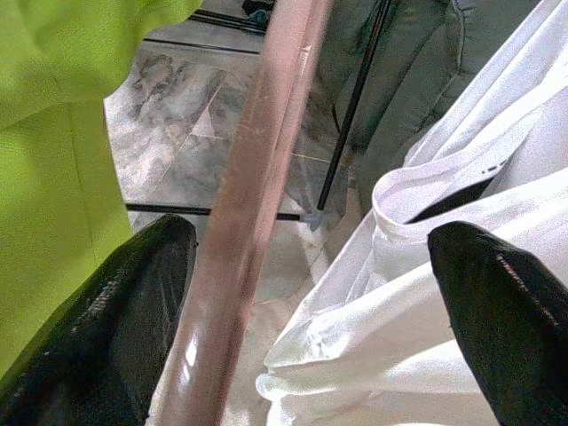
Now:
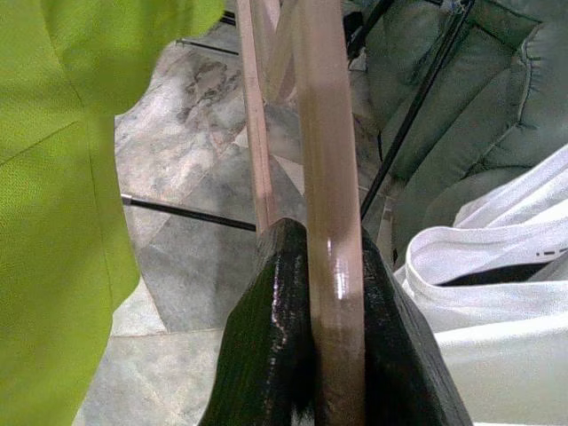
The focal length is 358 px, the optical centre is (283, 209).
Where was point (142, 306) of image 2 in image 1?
hidden
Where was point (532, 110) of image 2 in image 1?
[470, 56]
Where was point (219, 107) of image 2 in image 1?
[171, 100]
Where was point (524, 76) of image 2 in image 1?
[458, 27]
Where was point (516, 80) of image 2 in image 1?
[452, 31]
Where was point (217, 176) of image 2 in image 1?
[180, 168]
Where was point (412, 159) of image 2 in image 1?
[367, 125]
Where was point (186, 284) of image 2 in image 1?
hidden
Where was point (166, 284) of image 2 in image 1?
hidden
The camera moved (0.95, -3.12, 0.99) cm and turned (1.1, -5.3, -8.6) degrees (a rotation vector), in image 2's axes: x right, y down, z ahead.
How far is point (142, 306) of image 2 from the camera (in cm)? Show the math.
Same point in image 1: hidden, so can't triangulate
Depth ≈ 69.8 cm
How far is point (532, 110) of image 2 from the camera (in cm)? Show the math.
Same point in image 1: (470, 56)
Lens distortion: small
Without the rotation = (470, 56) rotated by (-1.1, 5.3, 8.6) degrees = (535, 89)
Shift in y = 89 - 110 = -21 px
Pixels from centre = 89 - 209 = -120 px
Depth = (focal length · move down - pixels from centre · move ahead) / shift = (358 · (-3.12) - (-120) · 0.99) / (-21) = (-1116.96 - (-118.8)) / (-21) = -998.16 / (-21) = 47.5 cm
